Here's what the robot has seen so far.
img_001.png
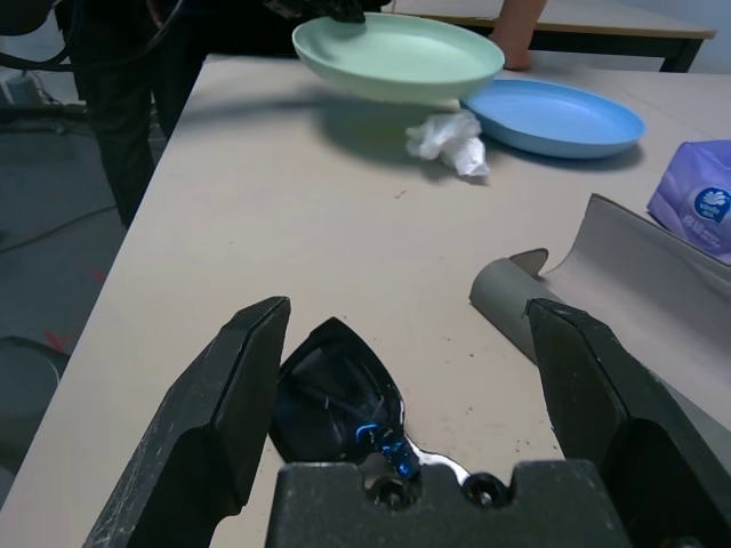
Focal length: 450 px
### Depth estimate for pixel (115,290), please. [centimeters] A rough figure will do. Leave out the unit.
23

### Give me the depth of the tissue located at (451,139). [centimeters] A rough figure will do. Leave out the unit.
37

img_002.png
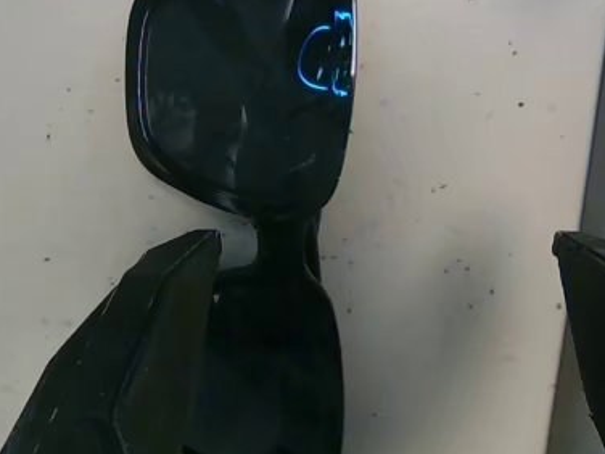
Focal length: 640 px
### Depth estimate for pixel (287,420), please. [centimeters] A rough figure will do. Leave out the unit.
16

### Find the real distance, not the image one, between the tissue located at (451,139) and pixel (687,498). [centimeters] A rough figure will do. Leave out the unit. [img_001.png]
33

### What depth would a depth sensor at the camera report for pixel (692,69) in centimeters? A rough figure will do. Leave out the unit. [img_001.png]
162

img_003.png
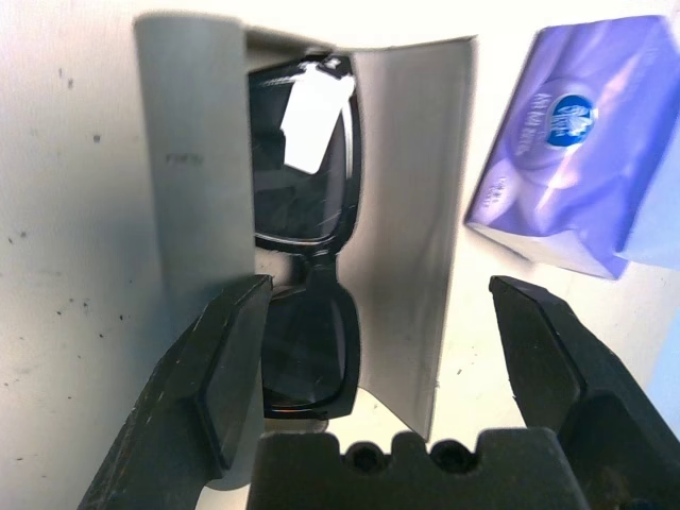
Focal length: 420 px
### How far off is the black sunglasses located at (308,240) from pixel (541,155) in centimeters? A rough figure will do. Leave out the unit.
14

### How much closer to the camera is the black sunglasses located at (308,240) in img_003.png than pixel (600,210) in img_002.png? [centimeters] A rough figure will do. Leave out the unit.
4

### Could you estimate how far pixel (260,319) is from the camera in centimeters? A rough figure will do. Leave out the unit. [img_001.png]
10

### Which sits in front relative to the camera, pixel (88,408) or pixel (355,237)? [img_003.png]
pixel (88,408)

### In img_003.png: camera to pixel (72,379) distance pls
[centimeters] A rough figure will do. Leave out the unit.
12

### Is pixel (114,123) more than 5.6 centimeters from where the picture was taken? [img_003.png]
Yes.

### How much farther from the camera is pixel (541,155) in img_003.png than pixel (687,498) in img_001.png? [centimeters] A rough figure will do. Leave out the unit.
14

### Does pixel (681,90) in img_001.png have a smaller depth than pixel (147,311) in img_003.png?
No.

